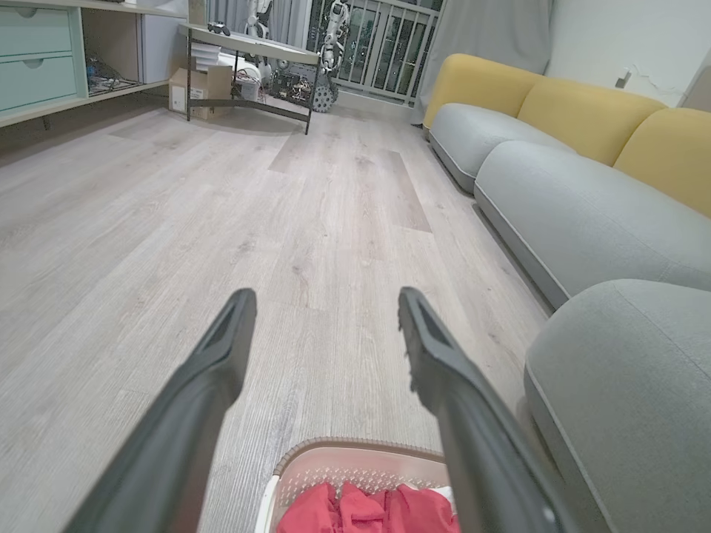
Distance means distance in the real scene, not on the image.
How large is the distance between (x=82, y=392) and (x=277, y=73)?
3.197 metres

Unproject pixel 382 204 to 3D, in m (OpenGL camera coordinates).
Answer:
(0.117, 0.278, -1.616)

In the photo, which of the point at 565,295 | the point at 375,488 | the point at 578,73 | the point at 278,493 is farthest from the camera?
the point at 578,73

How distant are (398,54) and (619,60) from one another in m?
1.992

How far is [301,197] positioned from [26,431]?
3.717 feet

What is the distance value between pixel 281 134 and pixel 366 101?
179.3cm

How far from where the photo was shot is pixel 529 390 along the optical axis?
72.2 cm

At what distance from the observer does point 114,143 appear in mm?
1474

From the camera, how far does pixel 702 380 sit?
45.5 centimetres

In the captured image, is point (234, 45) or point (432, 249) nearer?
point (432, 249)

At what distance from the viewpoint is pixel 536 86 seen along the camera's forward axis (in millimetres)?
2664

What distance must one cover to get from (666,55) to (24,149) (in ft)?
10.369

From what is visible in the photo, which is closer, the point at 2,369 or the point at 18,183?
the point at 2,369

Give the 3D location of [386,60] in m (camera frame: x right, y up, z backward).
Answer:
(0.318, 2.120, -3.644)

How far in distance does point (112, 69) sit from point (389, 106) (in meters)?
2.603

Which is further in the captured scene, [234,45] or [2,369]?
[234,45]

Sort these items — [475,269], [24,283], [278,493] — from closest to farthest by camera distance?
[278,493] < [24,283] < [475,269]

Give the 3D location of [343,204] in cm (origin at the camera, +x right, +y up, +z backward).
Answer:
(-5.4, 26.1, -151.0)

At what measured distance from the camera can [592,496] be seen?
52.9 cm

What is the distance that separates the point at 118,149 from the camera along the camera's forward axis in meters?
1.433

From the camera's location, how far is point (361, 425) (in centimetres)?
67.3

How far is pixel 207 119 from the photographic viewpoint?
2069mm

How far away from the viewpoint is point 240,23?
290.7cm
